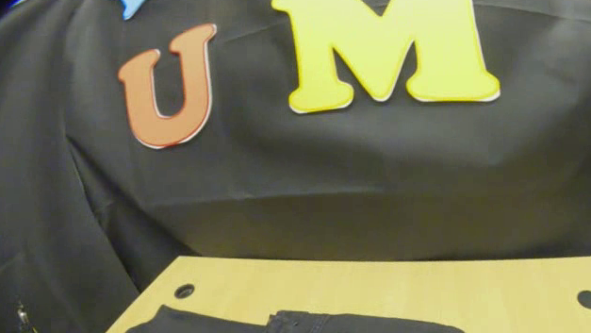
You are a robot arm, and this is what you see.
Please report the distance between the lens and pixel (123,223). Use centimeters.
Roughly 73.3 centimeters.

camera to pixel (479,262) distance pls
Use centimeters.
Roughly 50.1 centimeters.

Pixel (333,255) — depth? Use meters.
Roughly 0.622 meters.

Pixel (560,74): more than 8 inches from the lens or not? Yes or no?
Yes.

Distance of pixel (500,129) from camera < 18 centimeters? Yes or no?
No.

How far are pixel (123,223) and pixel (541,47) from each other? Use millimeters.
Roughly 1012 millimeters.

